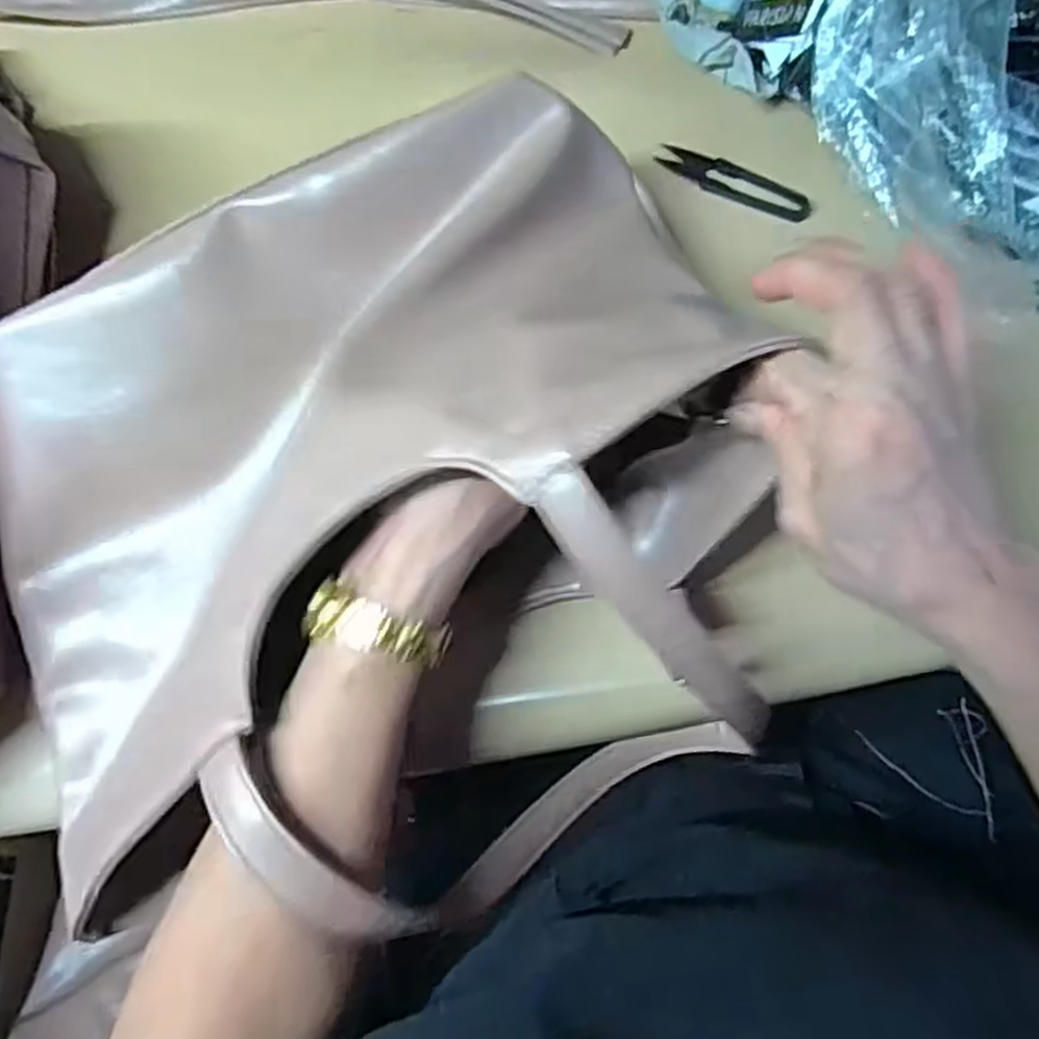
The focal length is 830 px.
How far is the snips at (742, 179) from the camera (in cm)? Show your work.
Opposite edges: (657, 153), (811, 214)
Real span ~ 10.1 cm
Span in pixels = sqrt((811 - 657)**2 + (214 - 153)**2) = 166 px
Distance = focal length * real span / span in pixels = 830 * 10.1 / 166 = 50.5 cm
